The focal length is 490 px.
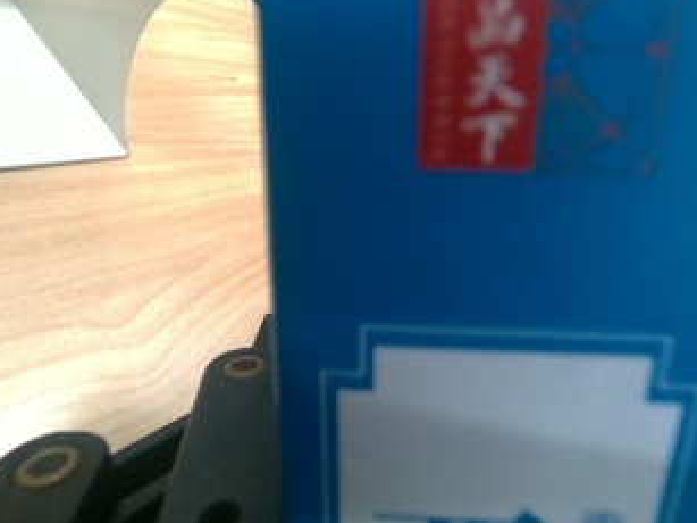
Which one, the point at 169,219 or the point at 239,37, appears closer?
the point at 169,219

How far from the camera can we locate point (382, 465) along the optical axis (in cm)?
5.5

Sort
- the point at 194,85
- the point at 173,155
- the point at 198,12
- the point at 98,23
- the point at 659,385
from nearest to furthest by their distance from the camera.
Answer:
1. the point at 659,385
2. the point at 98,23
3. the point at 173,155
4. the point at 194,85
5. the point at 198,12

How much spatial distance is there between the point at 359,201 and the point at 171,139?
305mm

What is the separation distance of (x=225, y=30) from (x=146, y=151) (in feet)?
0.730

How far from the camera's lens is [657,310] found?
0.147 feet

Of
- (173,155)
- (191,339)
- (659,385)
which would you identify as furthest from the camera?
(173,155)

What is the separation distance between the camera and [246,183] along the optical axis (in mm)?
340

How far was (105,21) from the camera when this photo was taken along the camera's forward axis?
0.265 m

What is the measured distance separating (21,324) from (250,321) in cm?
10.5

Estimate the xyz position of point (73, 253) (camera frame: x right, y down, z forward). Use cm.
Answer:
(-12.6, -0.4, 22.9)

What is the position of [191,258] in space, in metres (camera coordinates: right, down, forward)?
(-0.085, -0.002, 0.270)

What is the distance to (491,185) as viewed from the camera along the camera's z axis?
0.143ft

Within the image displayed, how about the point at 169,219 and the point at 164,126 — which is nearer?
the point at 169,219

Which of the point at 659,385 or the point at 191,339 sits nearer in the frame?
the point at 659,385

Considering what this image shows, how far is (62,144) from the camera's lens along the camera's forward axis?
0.259m

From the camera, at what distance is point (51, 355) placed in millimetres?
196

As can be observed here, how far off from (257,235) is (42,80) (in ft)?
0.478

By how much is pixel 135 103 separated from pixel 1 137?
0.308ft

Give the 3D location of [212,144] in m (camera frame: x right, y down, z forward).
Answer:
(-0.094, -0.081, 0.342)

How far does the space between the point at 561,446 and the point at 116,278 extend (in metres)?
0.226

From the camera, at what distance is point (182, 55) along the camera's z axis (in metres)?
0.388

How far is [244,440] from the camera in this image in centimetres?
7.1
